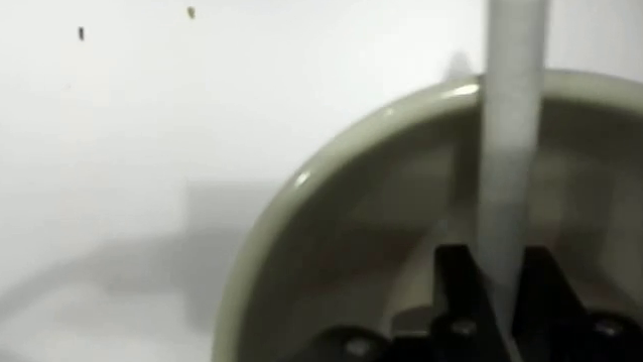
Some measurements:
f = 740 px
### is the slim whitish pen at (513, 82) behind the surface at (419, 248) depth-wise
nope

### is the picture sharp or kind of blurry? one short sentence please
the picture is kind of blurry.

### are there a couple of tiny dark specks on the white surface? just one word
yes

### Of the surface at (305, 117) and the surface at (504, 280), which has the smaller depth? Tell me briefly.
The surface at (504, 280), by the look of it.

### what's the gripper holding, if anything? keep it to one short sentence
it looks like it's holding a long, slim whitish stick-like thing.

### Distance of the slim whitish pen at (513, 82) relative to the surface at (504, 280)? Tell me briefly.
~4.2 centimetres

